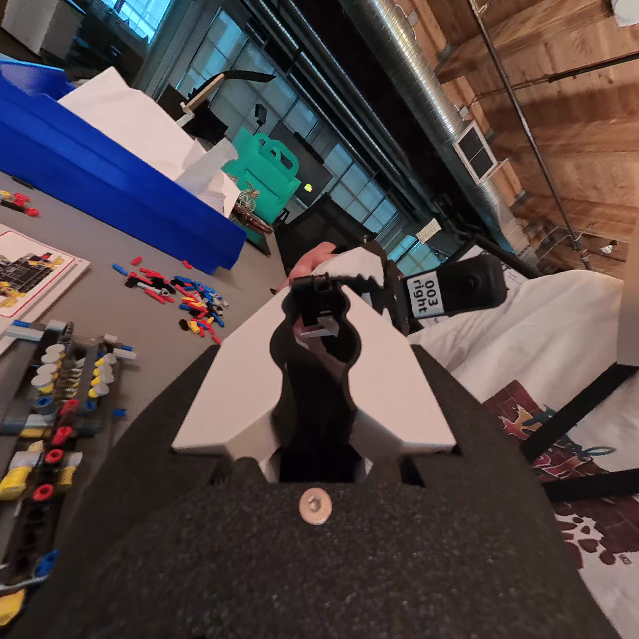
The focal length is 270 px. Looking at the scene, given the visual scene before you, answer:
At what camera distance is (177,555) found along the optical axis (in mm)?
44

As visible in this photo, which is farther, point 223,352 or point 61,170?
point 61,170

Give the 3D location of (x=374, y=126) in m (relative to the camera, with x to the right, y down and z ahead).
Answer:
(0.971, -3.414, 4.754)

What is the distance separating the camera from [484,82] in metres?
3.329

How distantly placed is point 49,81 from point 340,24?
524.4 centimetres

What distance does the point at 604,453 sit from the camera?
22.7 cm

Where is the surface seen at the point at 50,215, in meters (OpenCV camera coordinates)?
(-0.300, -0.116, 0.299)

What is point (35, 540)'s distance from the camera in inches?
4.07

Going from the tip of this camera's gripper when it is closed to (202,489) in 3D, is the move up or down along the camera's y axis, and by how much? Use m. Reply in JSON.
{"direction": "down", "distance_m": 0.049}

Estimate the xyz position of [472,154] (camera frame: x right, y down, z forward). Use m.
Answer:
(1.927, -2.074, 3.372)

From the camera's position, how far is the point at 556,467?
0.242 m

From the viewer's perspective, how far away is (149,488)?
0.183 feet

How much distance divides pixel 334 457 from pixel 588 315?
1.079 feet

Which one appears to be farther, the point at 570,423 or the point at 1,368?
the point at 570,423

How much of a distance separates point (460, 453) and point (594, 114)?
4320 millimetres

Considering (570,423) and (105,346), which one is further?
(570,423)

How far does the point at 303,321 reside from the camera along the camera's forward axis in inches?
5.33

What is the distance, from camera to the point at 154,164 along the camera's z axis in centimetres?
43.1

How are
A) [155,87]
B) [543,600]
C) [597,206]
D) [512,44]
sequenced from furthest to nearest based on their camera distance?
[155,87]
[597,206]
[512,44]
[543,600]

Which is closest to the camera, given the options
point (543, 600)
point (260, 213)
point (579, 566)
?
point (543, 600)

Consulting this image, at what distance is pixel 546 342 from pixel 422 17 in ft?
15.216

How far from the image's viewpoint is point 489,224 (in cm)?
438.0

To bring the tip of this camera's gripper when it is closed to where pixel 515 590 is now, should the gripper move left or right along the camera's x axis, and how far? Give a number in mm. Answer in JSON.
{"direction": "right", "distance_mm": 29}

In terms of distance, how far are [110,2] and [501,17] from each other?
18.184 ft

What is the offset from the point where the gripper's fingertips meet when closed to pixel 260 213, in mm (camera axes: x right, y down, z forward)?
(-283, -496, 1137)

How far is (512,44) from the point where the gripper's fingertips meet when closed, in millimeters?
3673

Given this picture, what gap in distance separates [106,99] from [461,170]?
13.951 ft
